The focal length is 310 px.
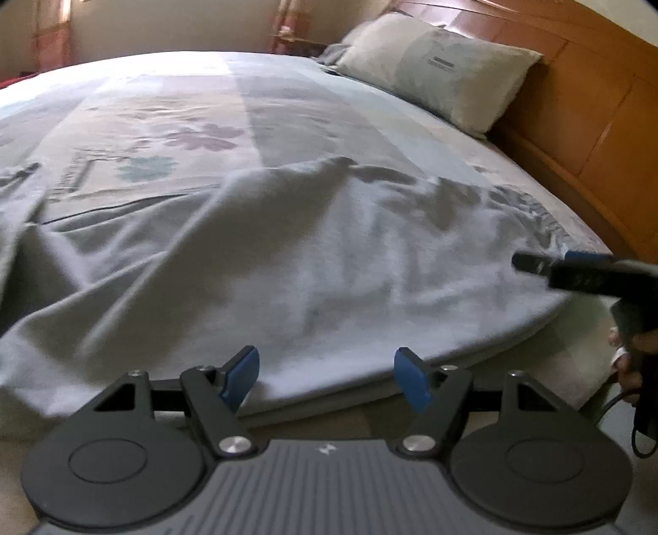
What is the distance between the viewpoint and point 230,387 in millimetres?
100

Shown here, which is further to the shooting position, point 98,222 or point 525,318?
point 525,318

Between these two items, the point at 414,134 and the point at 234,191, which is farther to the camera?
the point at 414,134

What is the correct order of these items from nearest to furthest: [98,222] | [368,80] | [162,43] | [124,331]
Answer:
[124,331] < [98,222] < [368,80] < [162,43]

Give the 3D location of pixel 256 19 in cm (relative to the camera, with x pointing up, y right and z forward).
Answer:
(186.0, -53.7, 174.6)

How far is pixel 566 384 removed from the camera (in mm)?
213

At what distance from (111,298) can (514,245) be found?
40.3 cm

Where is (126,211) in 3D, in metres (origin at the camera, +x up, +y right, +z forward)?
(0.050, -0.174, 0.225)

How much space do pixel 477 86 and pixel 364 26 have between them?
956 millimetres

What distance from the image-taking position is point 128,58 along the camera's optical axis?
0.81 metres

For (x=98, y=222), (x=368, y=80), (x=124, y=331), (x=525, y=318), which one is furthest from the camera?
(x=368, y=80)

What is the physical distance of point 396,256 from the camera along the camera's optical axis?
263 millimetres

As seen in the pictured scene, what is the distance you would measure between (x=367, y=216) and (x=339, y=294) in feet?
0.35

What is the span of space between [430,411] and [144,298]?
0.17 metres

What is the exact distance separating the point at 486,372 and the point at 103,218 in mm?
330

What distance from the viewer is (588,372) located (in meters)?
0.23

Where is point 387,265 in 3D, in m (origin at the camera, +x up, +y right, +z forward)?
(0.001, 0.048, 0.252)

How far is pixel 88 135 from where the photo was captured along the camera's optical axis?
32.1cm

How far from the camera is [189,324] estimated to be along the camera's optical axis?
17.0cm

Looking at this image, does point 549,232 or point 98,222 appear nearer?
point 98,222

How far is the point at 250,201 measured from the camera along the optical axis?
234mm

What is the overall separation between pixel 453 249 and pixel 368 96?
25.40 inches

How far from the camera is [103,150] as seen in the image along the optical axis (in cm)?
30.2
